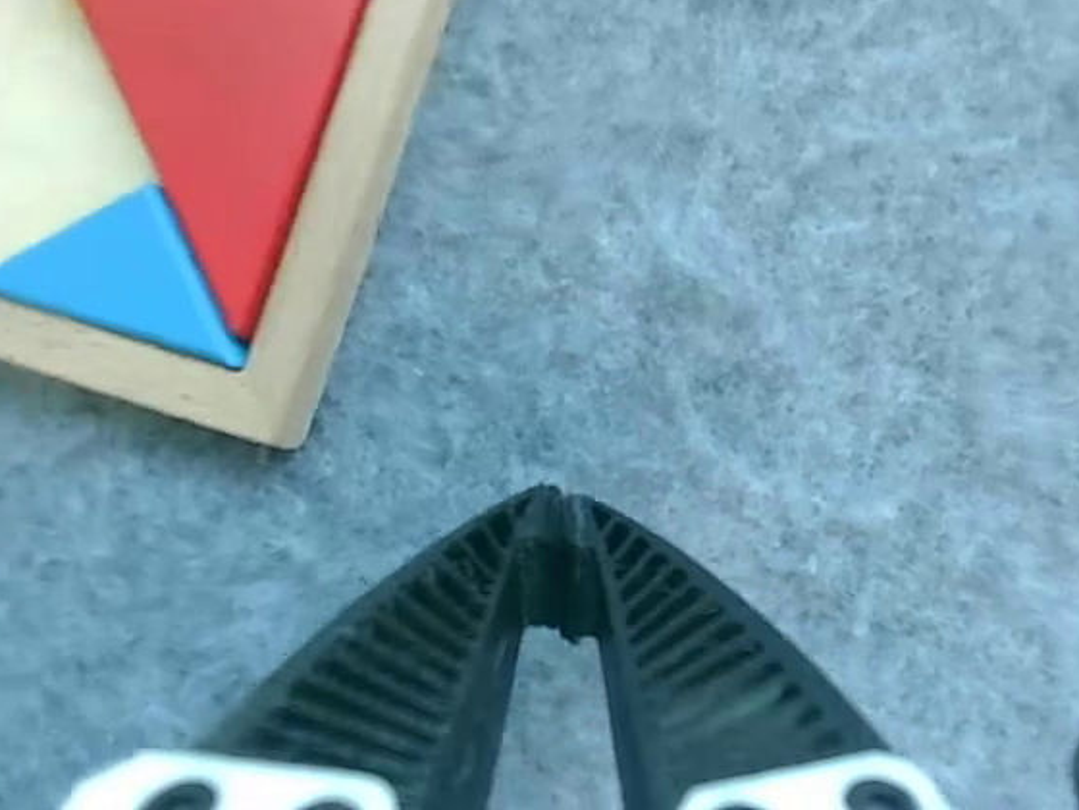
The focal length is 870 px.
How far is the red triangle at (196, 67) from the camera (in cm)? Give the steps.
Actual size ≈ 4.1 cm
Edges: (95, 33), (329, 112)
Size in the image = √((329 - 95)² + (112 - 33)²) = 247 px
Depth = focal length · actual size / size in the image = 870 · 4.1 / 247 = 14.4 cm
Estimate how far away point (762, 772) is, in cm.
7.7
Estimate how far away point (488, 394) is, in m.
0.140
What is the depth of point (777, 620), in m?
0.132
